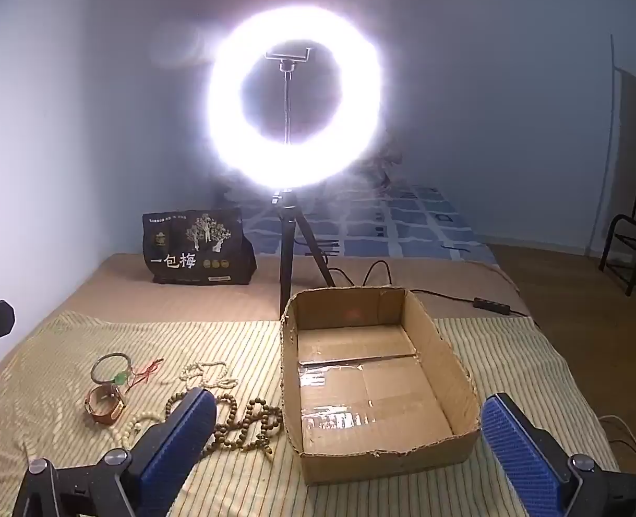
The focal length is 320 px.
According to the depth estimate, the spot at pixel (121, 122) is 73.9 centimetres from the camera.
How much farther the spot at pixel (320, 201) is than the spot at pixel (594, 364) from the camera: 52.5 centimetres.
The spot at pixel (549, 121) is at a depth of 137.2 centimetres.
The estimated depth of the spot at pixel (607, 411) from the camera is 55.6 centimetres.
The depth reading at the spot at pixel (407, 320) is 43.4 centimetres.
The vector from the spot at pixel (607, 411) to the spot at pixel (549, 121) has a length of 156.9 centimetres.
